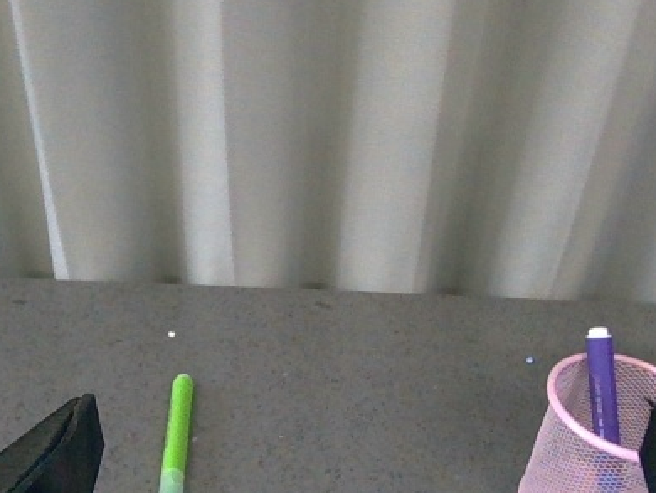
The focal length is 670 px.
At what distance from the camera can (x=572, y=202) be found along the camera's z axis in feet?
1.99

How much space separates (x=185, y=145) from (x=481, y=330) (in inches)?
12.43

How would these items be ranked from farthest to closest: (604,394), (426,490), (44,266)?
1. (44,266)
2. (426,490)
3. (604,394)

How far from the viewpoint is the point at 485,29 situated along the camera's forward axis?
1.862 feet

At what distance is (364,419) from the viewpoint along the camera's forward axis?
0.50 meters

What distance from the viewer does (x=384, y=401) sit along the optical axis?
51.9cm

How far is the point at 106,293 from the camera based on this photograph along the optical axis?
2.059 feet

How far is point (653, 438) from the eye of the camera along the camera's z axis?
0.325ft

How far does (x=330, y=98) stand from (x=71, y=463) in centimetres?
53.3

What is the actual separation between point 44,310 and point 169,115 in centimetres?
21.0

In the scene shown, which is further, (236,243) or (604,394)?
(236,243)

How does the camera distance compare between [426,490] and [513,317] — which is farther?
[513,317]

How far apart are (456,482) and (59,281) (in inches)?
16.36

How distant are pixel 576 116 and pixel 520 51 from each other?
0.07 meters

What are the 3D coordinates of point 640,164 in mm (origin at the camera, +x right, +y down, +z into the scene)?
(293, -77, 643)

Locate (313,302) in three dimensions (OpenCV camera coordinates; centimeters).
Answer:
(-1.4, 5.3, 63.9)

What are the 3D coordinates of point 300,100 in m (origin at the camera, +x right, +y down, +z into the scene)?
(-0.024, -0.124, 0.577)

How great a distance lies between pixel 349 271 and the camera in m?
0.67

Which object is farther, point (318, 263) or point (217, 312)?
point (318, 263)

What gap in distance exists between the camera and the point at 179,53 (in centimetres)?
56.3

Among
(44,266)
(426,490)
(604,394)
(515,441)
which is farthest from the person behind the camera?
(44,266)

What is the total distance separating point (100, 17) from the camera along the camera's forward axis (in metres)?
0.54

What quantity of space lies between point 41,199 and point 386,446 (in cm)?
38.5
